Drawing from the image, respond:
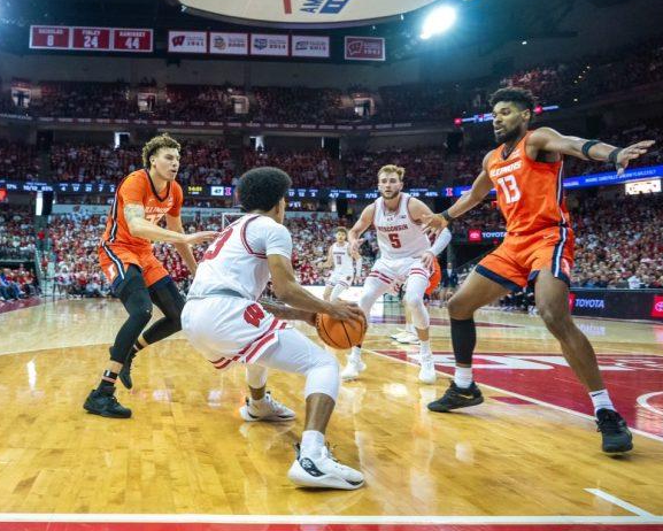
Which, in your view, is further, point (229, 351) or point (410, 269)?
point (410, 269)

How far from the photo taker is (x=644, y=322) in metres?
16.0

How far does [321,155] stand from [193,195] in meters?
8.63

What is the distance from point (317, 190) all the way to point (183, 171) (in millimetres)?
7715

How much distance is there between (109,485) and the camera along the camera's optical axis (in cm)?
275

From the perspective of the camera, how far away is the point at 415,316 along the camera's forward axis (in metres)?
6.22

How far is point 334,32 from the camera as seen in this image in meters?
32.9

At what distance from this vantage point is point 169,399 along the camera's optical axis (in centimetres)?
497

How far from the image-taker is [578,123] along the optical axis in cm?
3360

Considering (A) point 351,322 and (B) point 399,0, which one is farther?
(B) point 399,0

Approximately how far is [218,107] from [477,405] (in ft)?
115

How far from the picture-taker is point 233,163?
118 feet

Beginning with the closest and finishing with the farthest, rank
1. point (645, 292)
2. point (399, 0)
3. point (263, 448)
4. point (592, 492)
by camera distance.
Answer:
point (592, 492) → point (263, 448) → point (645, 292) → point (399, 0)

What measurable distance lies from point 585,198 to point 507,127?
3024 centimetres

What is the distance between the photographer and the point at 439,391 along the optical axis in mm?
5445

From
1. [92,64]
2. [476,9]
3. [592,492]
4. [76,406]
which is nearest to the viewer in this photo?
[592,492]

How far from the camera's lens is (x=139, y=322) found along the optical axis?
4.47 m

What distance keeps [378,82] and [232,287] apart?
38371mm

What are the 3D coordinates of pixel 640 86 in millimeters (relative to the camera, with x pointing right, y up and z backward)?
(14573, 8424, -28297)

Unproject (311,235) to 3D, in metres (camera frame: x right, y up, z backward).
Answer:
(-1.08, 1.68, -33.26)

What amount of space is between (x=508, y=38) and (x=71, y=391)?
33204mm

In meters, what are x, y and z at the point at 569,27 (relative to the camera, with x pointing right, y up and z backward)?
(13.29, 13.32, -33.57)

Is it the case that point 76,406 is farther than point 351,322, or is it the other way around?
point 76,406
